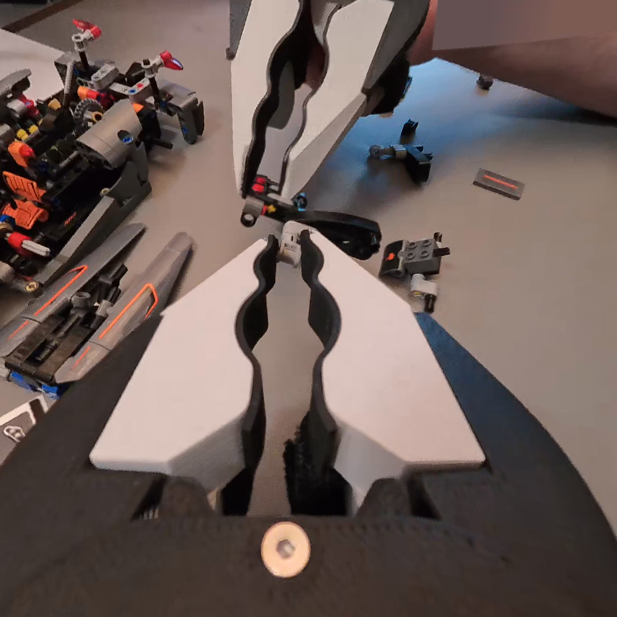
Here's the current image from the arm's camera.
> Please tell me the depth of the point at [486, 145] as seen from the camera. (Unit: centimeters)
Approximately 30.2 centimeters.
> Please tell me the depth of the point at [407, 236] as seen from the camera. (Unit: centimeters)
The depth is 25.0 centimeters.
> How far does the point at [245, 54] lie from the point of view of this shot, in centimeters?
It's roughly 17.7 centimeters from the lens.
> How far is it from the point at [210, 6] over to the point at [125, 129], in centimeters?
The distance is about 29.2 centimeters.
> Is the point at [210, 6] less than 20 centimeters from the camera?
no
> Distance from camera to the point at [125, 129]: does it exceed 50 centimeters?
no
